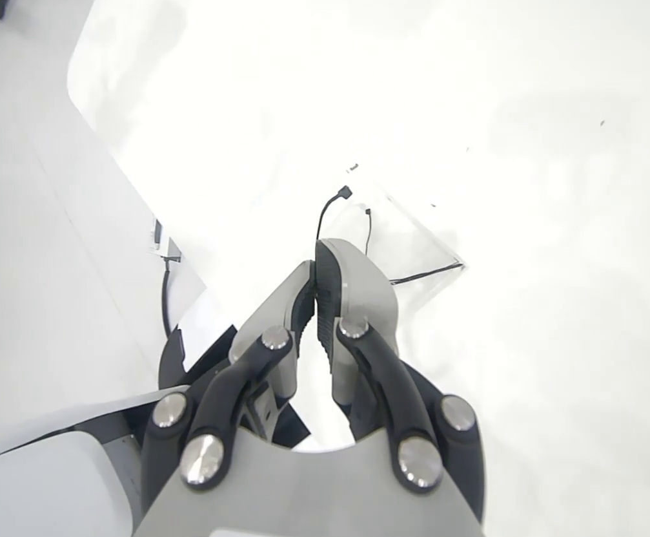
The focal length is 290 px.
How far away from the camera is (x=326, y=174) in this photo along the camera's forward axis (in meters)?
0.266

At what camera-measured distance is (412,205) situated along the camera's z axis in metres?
0.238

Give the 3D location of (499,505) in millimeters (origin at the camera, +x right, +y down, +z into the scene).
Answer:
(130, 177, 230)

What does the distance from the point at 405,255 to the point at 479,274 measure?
0.185ft

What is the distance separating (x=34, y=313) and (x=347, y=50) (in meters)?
2.446

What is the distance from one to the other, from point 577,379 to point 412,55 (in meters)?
0.269

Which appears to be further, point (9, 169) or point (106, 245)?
point (9, 169)

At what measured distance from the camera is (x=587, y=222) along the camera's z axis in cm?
19.5

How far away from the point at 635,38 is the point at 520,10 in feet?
0.233

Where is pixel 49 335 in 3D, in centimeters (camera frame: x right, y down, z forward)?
(-167.3, 39.9, 170.4)

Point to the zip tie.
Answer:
(322, 215)

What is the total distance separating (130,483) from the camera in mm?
530

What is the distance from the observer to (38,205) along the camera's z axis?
66.80 inches

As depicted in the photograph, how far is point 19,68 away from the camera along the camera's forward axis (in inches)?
67.66

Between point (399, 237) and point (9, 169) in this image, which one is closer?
point (399, 237)

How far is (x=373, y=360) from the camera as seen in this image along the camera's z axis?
79 mm

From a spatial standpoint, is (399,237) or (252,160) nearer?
(399,237)

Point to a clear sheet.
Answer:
(420, 247)

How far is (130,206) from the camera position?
135.2cm
